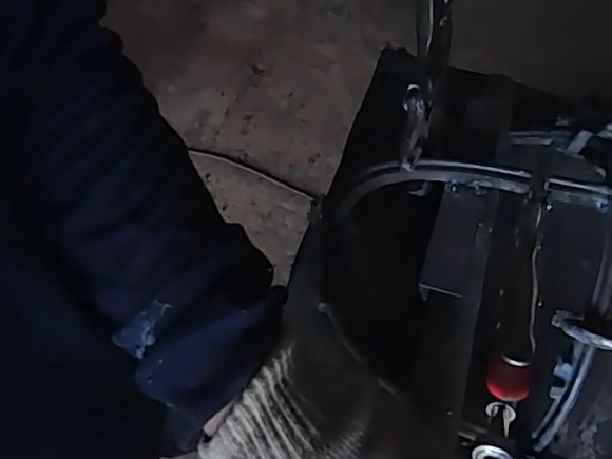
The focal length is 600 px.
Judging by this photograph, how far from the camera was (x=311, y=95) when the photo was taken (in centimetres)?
156.6

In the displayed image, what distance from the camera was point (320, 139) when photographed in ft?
4.95

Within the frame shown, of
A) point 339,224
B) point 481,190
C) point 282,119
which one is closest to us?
point 481,190

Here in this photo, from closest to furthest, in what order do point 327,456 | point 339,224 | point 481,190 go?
point 327,456 → point 481,190 → point 339,224

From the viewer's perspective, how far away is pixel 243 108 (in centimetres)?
160.5

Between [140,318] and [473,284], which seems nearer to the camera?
[140,318]

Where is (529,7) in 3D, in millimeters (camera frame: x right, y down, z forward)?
(752, -747, 1907)

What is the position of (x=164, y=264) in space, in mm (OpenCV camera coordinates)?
(-62, 14, 279)

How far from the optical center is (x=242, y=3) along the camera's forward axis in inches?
67.27

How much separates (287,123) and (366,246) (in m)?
1.14

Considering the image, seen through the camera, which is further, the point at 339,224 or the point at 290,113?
the point at 290,113

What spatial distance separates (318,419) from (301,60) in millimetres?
1442

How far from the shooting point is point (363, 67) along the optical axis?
1.63m

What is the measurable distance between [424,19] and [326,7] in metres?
1.48

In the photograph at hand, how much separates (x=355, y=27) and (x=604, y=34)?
83.9 centimetres

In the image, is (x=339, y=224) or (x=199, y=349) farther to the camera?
(x=339, y=224)

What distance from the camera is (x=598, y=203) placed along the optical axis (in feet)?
1.08

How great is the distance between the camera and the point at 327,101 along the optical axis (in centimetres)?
154.4

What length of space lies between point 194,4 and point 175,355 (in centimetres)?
165.3

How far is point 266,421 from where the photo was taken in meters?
0.27

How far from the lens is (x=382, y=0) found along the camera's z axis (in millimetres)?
1762

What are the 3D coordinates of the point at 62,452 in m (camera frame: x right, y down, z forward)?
(-0.102, 0.093, 0.277)

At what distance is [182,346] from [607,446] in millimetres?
283
